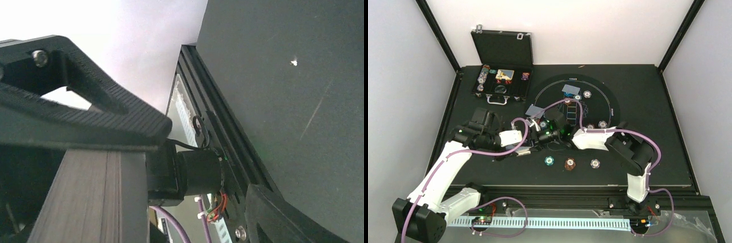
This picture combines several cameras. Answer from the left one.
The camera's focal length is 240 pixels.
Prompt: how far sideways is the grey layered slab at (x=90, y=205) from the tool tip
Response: 0.8 inches to the left.

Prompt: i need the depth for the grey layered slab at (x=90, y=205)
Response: 2.3 inches.

